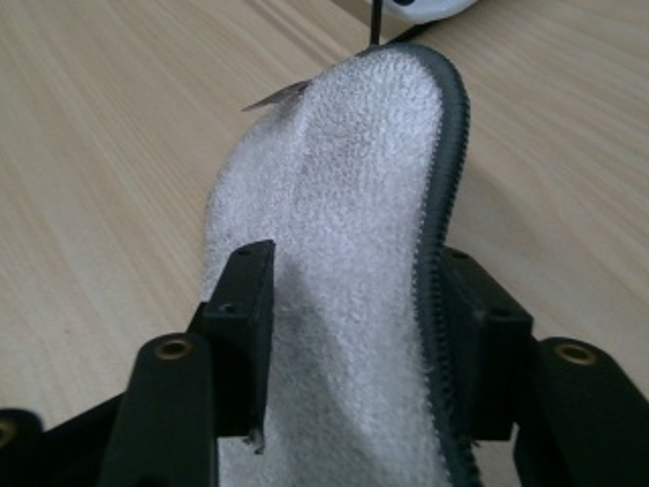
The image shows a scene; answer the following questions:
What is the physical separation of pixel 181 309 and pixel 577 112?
0.175 m

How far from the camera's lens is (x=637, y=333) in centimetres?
14.4

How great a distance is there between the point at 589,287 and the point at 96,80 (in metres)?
0.226

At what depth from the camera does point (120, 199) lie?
0.175 metres

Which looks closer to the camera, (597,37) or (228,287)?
(228,287)

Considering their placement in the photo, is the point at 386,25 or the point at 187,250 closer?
the point at 187,250

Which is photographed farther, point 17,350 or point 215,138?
point 215,138

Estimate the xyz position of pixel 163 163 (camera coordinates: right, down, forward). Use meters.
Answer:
(-0.068, -0.034, 0.183)

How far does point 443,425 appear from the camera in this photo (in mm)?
76

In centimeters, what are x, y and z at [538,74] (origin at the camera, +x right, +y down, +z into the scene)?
(9.3, -7.4, 19.5)

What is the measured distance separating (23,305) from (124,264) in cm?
3.9

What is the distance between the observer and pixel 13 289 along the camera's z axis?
0.159m

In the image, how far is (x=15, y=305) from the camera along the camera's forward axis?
0.156m

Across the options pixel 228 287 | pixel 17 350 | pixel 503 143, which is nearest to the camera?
pixel 228 287

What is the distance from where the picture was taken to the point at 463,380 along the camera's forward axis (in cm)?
7.5

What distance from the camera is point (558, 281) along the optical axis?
0.500 ft

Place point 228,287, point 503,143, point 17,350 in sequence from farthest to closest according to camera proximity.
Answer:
point 503,143
point 17,350
point 228,287

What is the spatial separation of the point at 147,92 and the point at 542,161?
174 millimetres

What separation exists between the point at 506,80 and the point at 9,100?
9.07 inches

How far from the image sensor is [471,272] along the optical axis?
3.33 inches

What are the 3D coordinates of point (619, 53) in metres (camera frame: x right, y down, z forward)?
(0.129, -0.083, 0.198)

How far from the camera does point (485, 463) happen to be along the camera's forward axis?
11.1 centimetres

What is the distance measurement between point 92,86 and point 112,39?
0.032m
